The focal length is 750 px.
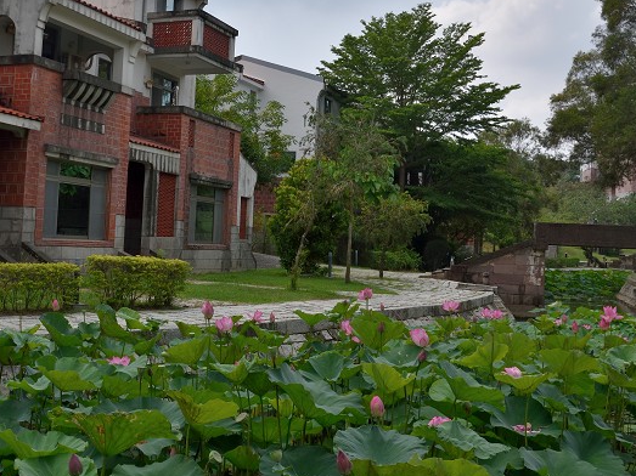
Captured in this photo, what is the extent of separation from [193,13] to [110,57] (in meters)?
2.88

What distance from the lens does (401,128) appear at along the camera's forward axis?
31.7 meters

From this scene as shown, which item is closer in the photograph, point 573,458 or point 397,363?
point 573,458

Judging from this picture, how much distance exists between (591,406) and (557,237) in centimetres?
2130

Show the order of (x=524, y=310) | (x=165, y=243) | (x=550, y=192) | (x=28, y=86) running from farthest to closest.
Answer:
(x=550, y=192)
(x=524, y=310)
(x=165, y=243)
(x=28, y=86)

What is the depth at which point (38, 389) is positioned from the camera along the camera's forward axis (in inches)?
117

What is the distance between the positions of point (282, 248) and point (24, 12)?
28.2ft

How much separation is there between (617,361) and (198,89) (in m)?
24.7

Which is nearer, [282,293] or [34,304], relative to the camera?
[34,304]

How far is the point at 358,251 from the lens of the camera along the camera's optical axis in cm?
3073

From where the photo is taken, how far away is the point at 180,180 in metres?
18.6

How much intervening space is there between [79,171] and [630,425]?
1240cm

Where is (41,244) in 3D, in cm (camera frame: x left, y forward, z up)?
(535, 1417, -14)

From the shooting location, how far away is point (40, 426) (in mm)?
3047

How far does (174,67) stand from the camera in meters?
20.5

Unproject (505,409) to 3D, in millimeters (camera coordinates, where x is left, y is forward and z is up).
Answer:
(-767, 3322, -710)

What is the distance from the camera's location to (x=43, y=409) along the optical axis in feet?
9.91

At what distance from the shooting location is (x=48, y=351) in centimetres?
381

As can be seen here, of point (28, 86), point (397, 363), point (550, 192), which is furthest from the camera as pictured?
point (550, 192)

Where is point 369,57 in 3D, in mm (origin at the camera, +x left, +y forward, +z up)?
(-2187, 32931, 7908)

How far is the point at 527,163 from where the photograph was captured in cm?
4286

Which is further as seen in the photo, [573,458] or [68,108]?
[68,108]

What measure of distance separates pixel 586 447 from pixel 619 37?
27.1m
